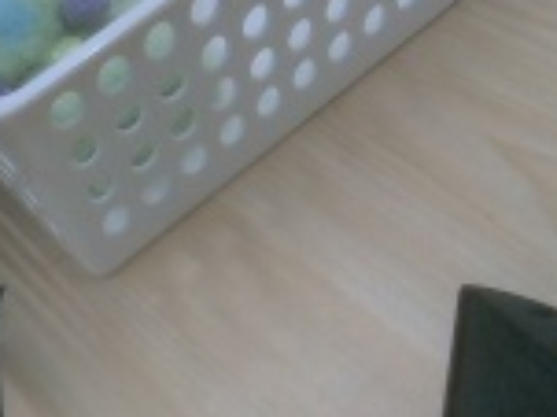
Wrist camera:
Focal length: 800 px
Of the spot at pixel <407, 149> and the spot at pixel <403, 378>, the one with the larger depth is the spot at pixel <407, 149>.
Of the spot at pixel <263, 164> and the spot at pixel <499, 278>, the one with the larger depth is the spot at pixel <263, 164>.
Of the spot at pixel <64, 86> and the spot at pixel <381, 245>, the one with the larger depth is the spot at pixel <381, 245>.
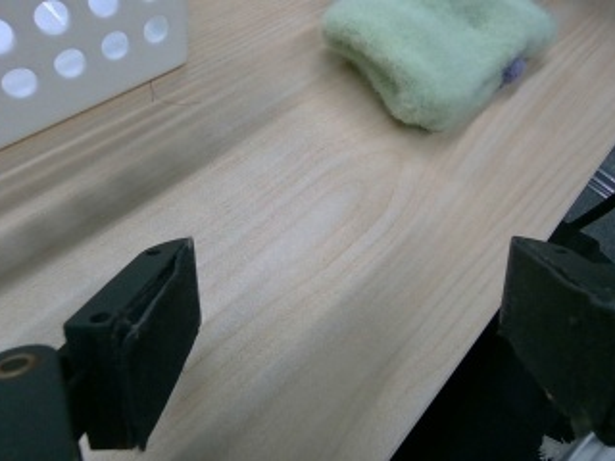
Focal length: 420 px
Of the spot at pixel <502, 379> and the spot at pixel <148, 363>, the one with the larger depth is the spot at pixel <502, 379>.
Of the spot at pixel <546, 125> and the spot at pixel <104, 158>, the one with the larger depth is the spot at pixel <546, 125>.
